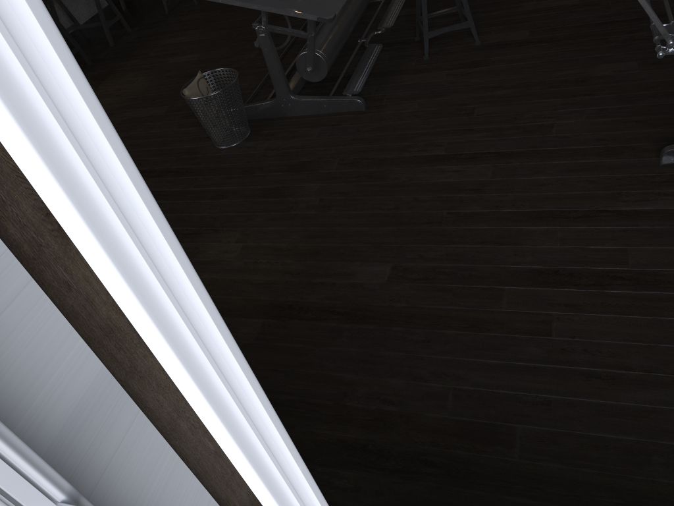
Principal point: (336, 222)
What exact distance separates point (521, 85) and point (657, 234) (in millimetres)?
1325

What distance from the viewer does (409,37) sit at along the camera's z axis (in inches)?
160

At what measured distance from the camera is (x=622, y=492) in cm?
152

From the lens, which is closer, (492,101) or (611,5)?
(492,101)

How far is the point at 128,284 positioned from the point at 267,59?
333 cm

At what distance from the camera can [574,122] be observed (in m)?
2.81

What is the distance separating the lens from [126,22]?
622 cm

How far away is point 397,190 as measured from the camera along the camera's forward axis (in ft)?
9.04

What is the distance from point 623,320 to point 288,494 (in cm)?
186

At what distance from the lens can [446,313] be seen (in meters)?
2.12

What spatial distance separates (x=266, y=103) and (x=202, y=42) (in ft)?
6.15

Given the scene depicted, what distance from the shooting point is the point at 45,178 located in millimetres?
184

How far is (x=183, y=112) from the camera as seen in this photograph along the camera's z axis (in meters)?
4.06

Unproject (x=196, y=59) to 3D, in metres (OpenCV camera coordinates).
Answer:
(-1.16, -1.34, 4.80)

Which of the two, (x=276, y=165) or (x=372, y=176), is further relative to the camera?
(x=276, y=165)

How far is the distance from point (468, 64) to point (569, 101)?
30.3 inches

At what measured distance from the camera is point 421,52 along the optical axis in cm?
383

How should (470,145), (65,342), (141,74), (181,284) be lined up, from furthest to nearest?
1. (141,74)
2. (470,145)
3. (65,342)
4. (181,284)

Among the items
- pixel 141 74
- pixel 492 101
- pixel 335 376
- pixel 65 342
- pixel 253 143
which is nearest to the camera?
pixel 65 342

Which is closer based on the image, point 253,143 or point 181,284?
point 181,284

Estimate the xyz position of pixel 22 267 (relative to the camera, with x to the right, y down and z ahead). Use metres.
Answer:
(-0.33, 0.05, 0.60)

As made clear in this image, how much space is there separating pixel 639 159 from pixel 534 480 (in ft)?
4.98

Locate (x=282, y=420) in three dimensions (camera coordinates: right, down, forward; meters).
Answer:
(-0.18, 0.66, 1.95)
